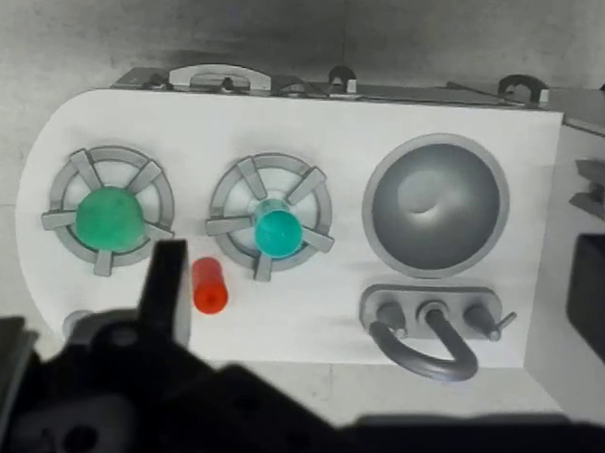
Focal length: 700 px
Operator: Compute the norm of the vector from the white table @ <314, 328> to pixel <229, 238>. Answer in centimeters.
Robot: 14.4 cm
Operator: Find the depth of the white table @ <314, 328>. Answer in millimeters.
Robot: 795 mm
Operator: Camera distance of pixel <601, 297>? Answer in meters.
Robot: 0.154 m
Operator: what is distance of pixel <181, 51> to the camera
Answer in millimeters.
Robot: 1144 mm
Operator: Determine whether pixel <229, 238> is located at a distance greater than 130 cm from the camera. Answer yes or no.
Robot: no
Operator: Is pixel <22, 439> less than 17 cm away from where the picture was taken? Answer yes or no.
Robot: yes
